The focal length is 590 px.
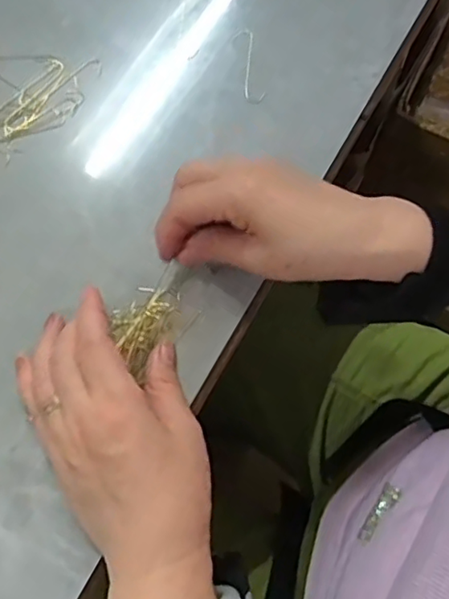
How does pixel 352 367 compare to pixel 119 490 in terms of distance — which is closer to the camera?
pixel 119 490

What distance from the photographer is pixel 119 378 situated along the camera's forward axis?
1.003 ft

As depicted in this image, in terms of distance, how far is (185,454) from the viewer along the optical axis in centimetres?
30.9

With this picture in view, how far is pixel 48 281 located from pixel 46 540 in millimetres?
147

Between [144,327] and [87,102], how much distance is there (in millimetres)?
171

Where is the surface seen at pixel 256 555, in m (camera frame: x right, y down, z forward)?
(0.027, 0.203, 0.493)

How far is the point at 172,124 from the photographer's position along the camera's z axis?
1.337ft

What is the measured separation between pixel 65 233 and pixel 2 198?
0.050 m

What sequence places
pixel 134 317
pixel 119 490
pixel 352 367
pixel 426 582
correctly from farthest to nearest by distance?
pixel 352 367
pixel 134 317
pixel 119 490
pixel 426 582

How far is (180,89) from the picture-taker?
41.5cm

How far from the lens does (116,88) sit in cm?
41.4

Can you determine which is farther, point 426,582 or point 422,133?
point 422,133

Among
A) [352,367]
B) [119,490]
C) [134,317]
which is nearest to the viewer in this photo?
[119,490]

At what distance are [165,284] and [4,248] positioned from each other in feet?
0.348

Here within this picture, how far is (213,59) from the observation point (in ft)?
1.381

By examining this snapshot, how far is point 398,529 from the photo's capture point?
0.340 metres

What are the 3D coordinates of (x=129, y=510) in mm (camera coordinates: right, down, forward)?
(-45, 100, 296)

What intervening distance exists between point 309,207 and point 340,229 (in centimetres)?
2.1

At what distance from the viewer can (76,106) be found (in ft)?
1.345

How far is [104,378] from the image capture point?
305mm

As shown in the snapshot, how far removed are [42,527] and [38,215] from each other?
18.6 centimetres

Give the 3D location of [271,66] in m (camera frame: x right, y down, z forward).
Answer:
(0.035, -0.170, 0.411)

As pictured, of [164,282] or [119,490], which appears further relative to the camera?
[164,282]
